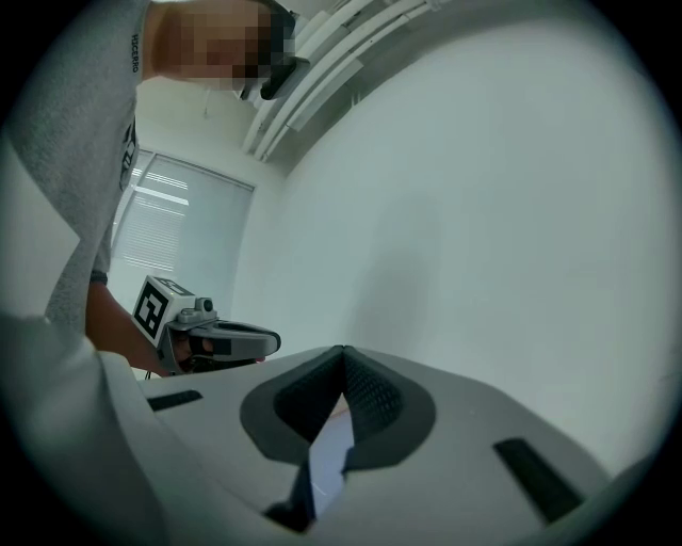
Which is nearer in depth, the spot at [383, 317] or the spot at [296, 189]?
That's the spot at [383, 317].
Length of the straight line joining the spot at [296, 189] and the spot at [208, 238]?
My estimate is 80.0 cm.
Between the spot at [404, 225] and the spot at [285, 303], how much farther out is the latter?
42.7 cm.
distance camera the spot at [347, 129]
Its depth is about 80.1 cm.
